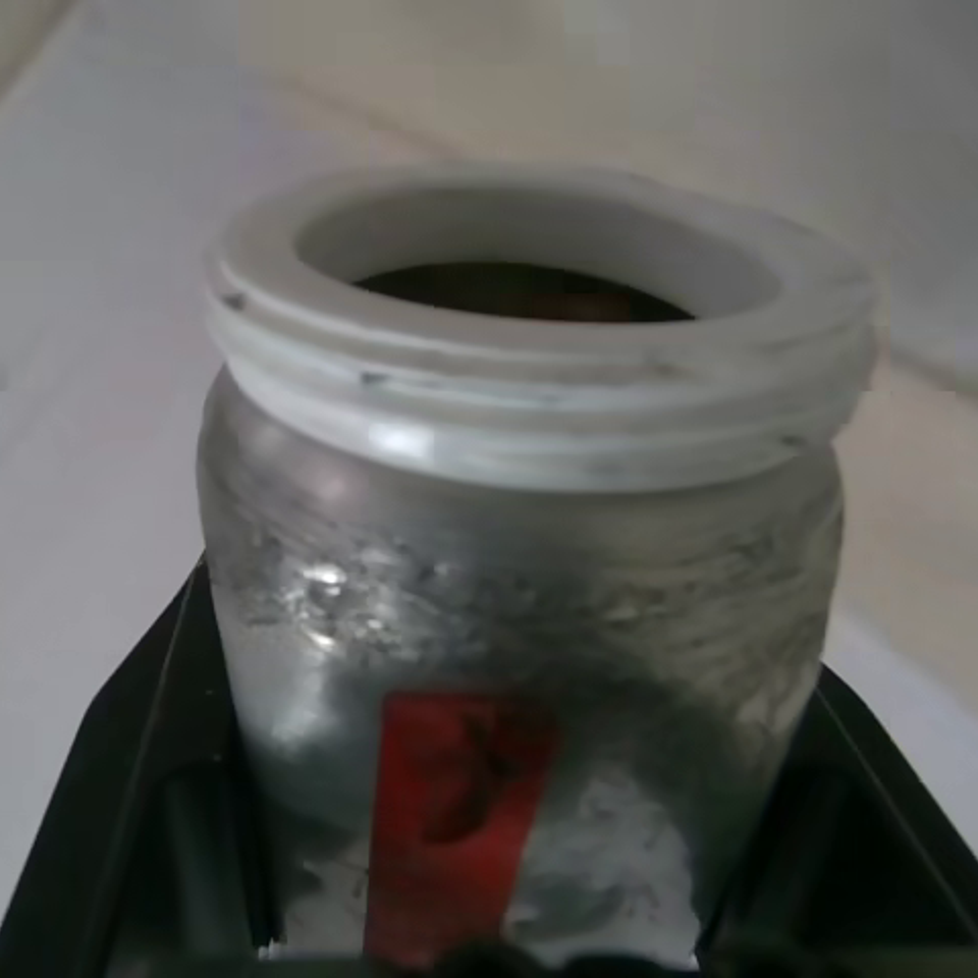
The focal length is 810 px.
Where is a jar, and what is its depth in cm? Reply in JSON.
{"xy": [479, 498], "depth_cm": 5.2}
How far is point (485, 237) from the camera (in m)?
0.067
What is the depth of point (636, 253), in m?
0.065
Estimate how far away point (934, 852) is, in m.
0.058
